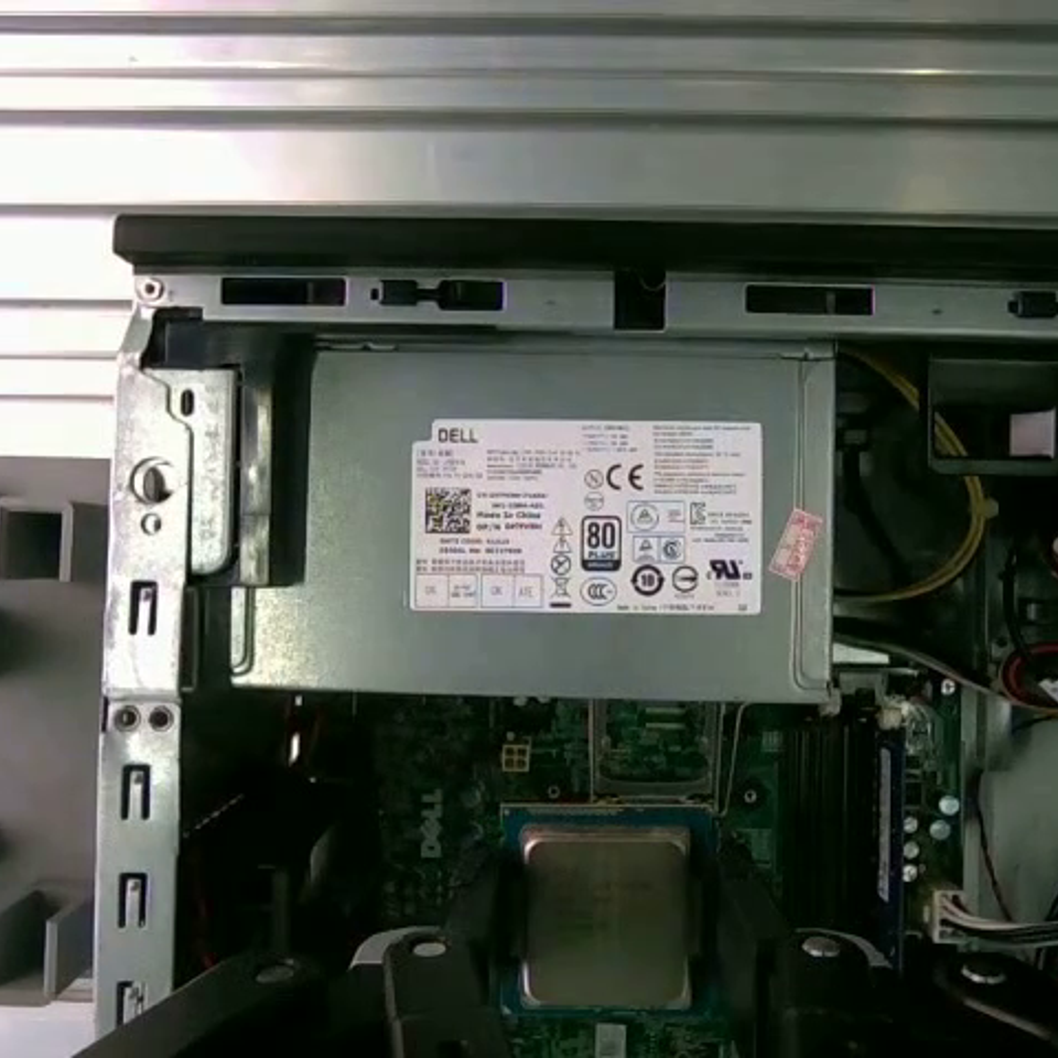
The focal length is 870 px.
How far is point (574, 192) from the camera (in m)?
0.354
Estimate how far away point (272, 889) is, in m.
0.194
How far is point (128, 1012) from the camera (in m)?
0.175
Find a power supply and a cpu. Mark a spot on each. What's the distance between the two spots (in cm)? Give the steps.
Power supply: pixel (538, 532), depth: about 19.3 cm
Cpu: pixel (607, 913), depth: about 15.0 cm
Gap across the image: about 6.8 cm
Depth gap = 19.3 - 15.0 = 4.3 cm
Distance = sqrt(gap across the image^2 + depth gap^2) = sqrt(6.8^2 + 4.3^2) = 8.0 cm
